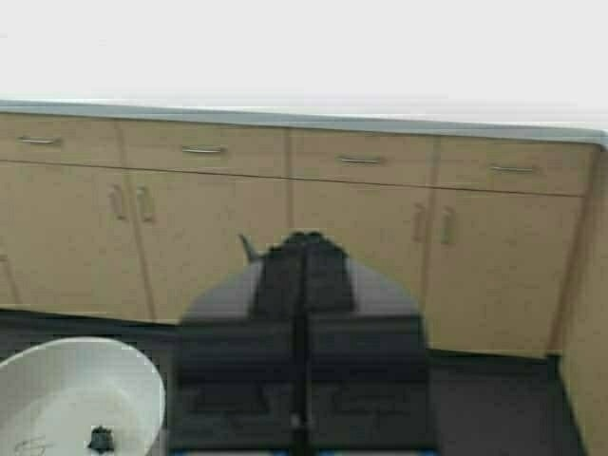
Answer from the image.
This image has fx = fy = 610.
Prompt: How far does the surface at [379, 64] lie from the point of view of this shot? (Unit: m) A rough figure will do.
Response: 1.4 m

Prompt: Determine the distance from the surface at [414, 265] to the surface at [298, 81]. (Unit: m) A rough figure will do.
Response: 0.5 m

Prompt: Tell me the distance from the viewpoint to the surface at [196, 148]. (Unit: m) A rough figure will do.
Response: 1.5 m

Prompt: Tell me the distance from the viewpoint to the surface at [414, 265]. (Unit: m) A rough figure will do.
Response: 1.6 m

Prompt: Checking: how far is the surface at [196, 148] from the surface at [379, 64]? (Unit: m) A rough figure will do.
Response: 0.5 m

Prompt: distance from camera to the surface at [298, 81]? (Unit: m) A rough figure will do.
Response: 1.5 m

